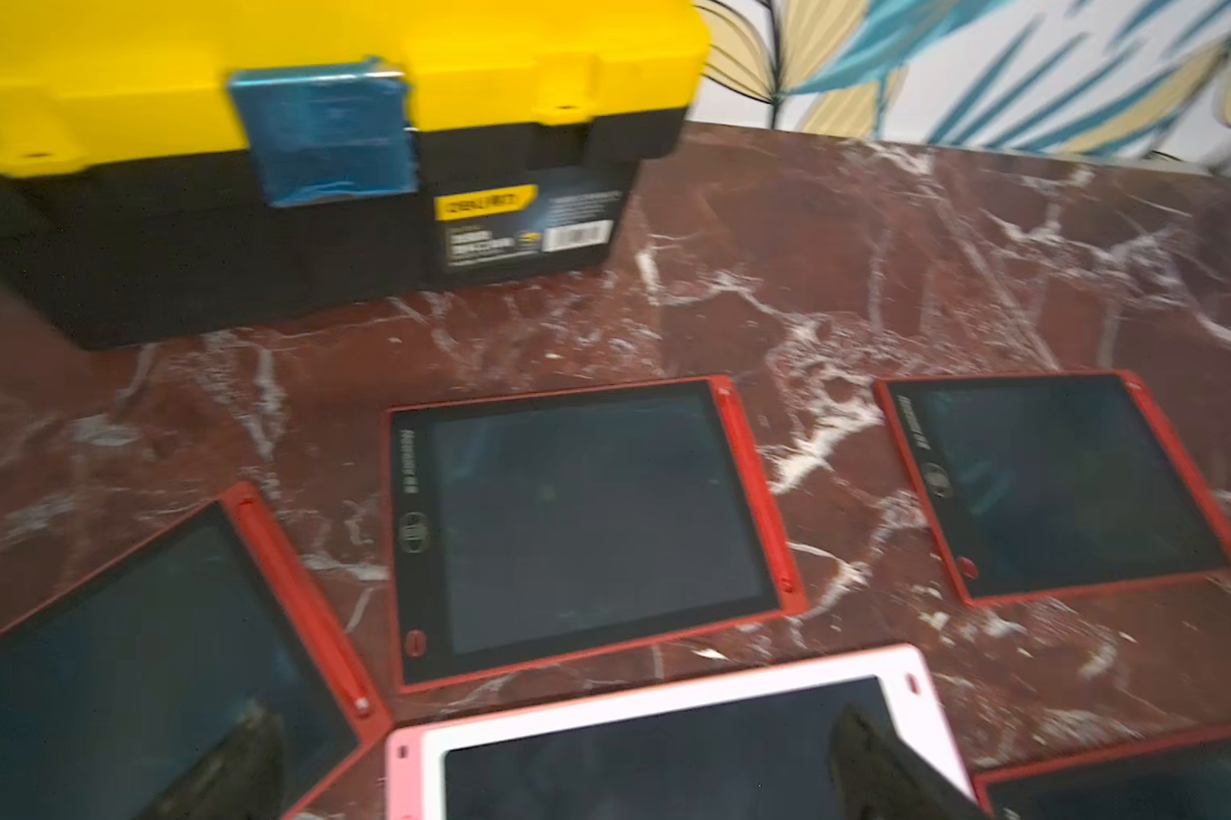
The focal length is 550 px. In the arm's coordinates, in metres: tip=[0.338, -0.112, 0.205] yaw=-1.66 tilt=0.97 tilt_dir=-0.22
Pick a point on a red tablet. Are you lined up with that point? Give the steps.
Red tablet: at (1062, 489)
Going straight down, the gripper lands at: (479, 728)
Gap right in the image ≈ 0.376 m
Gap up in the image ≈ 0.131 m
Image right, in the arm's axes = (cos(yaw), sin(yaw)) = (cos(-1.66), sin(-1.66)) = (-0.089, -0.996)
Image up, in the arm's axes = (-sin(yaw), cos(yaw)) = (0.996, -0.089)
Move = gap right × image right + gap up × image up = 0.376 × (-0.089, -0.996) + 0.131 × (0.996, -0.089) = (0.097, -0.386) m
Target = tip + move = (0.338, -0.112) + (0.097, -0.386) = (0.435, -0.498) m
Distance to move = √(0.097² + (-0.386)²) = 0.398 m
Lined up (within 0.02 m)? 0.398 ≥ 0.02, so no
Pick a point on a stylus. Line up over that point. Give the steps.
Stylus: at (273, 553)
Going straight down, the gripper lands at: (479, 728)
Gap right in the image ≈ -0.109 m
Gap up in the image ≈ 0.073 m
Image right, in the arm's axes = (cos(yaw), sin(yaw)) = (cos(-1.66), sin(-1.66)) = (-0.089, -0.996)
Image up, in the arm's axes = (-sin(yaw), cos(yaw)) = (0.996, -0.089)
Move = gap right × image right + gap up × image up = -0.109 × (-0.089, -0.996) + 0.073 × (0.996, -0.089) = (0.082, 0.102) m
Target = tip + move = (0.338, -0.112) + (0.082, 0.102) = (0.420, -0.010) m
Distance to move = √(0.082² + 0.102²) = 0.131 m
Already lined up (within 0.02 m)? 0.131 ≥ 0.02, so no
